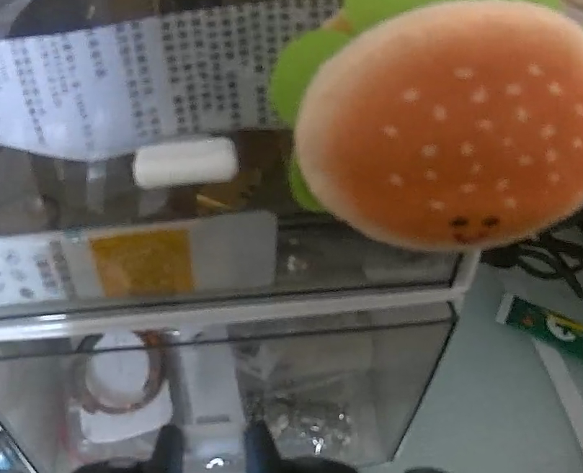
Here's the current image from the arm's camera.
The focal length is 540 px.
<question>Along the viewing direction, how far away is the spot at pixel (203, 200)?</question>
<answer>4.5 inches.</answer>
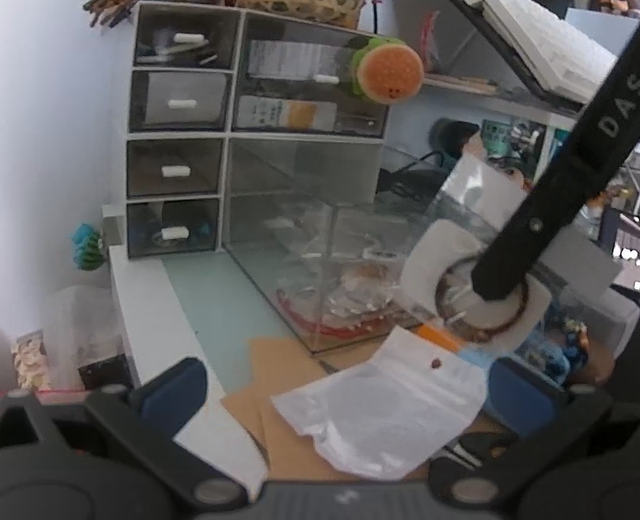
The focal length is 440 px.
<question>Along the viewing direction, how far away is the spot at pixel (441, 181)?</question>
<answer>22.7 inches.</answer>
